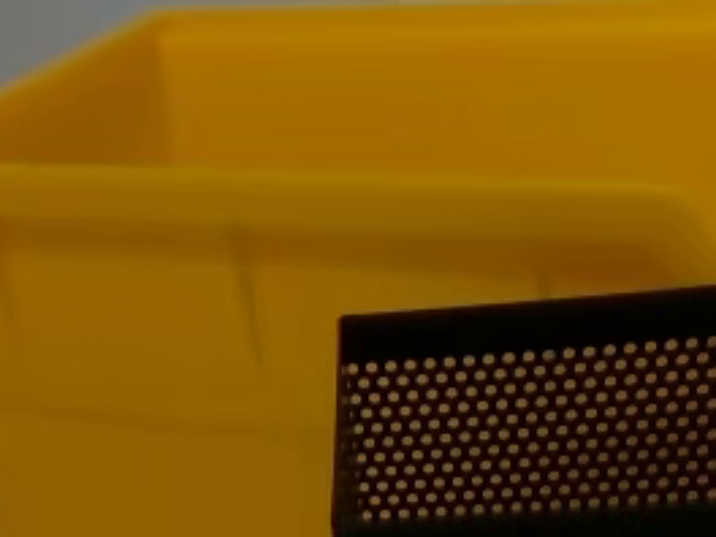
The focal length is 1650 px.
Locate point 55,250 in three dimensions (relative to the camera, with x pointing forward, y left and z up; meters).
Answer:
(0.342, 0.063, 0.004)

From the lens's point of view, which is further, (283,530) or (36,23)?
(36,23)

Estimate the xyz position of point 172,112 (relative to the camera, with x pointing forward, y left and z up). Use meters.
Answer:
(0.463, 0.052, 0.044)

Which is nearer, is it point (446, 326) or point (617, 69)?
point (446, 326)

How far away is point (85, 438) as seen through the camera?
14.39 inches

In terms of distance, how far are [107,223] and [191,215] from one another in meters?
0.022

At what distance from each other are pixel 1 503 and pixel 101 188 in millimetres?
100

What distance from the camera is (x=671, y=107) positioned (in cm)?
40.9

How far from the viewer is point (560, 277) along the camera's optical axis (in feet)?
0.972

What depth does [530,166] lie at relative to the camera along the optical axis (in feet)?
1.405

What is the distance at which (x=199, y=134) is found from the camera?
0.463 meters

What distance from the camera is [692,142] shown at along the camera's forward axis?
41.0cm

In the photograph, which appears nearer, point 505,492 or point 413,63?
point 505,492

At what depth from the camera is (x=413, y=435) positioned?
27.8 centimetres

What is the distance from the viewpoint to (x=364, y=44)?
0.437 m

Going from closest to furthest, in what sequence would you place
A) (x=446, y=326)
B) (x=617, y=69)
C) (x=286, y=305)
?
1. (x=446, y=326)
2. (x=286, y=305)
3. (x=617, y=69)

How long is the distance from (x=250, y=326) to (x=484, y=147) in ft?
0.394

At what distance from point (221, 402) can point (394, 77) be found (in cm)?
12.4

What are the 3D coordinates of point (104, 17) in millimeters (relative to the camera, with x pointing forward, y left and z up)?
(568, 87, 86)

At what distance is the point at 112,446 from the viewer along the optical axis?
0.363 meters

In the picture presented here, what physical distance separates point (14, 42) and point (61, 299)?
196mm

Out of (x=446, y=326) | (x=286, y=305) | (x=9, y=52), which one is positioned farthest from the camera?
(x=9, y=52)

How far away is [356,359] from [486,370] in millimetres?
21
